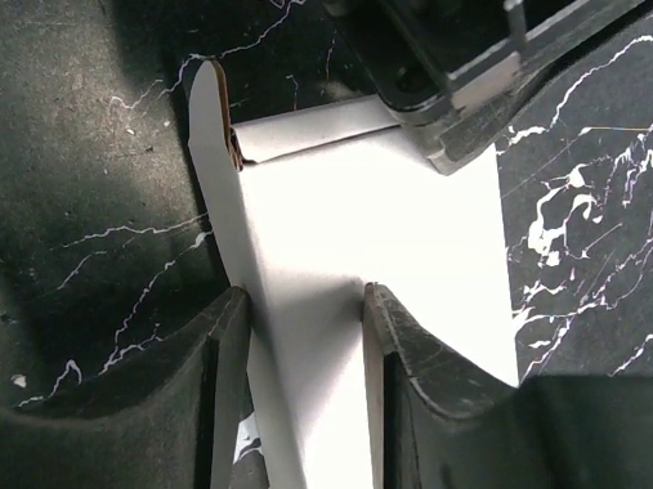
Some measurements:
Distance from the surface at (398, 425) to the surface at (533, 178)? Around 15.6 cm.
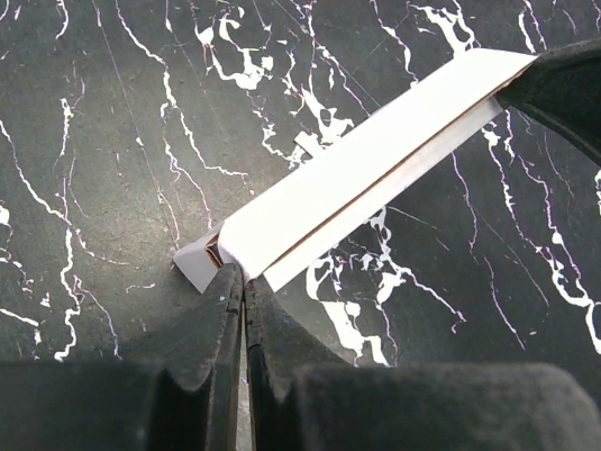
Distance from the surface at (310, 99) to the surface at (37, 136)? Around 13.5 cm.
